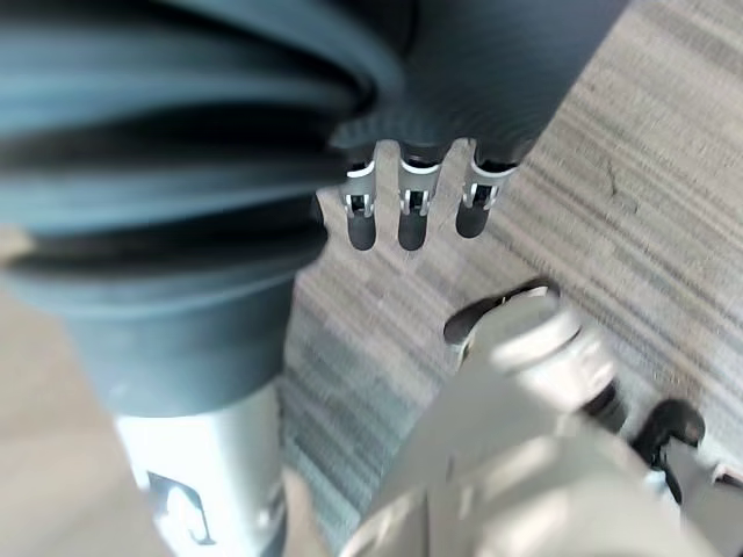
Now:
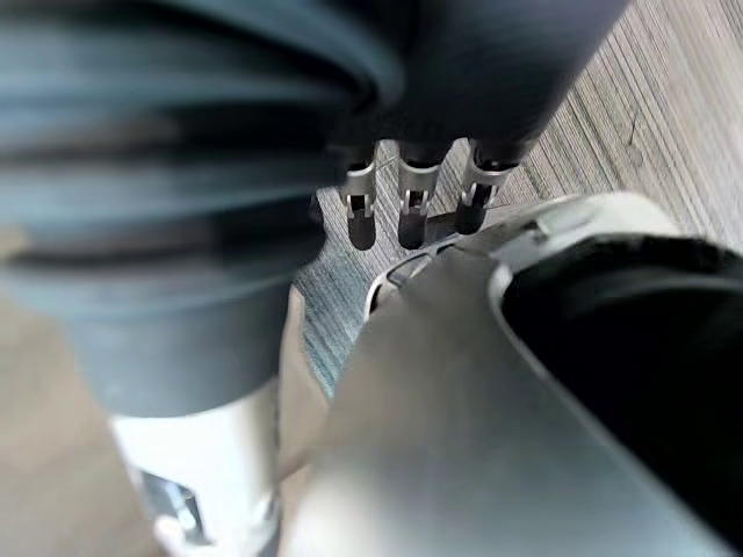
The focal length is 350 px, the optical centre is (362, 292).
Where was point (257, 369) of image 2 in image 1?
on the gripper
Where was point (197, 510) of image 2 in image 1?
moved
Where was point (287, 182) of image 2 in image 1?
on the gripper
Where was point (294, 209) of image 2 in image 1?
on the gripper
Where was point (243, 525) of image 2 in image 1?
moved
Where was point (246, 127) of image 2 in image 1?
on the gripper
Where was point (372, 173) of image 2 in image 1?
on the gripper
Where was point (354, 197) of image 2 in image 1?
on the gripper
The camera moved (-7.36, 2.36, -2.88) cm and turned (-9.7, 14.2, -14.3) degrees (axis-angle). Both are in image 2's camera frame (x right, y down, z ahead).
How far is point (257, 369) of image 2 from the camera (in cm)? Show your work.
Same point in image 1: it moves with the camera, so can't triangulate
Depth ≈ 6.8 cm
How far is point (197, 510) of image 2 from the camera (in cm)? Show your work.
Same point in image 1: it moved, so can't triangulate
Depth ≈ 7.7 cm
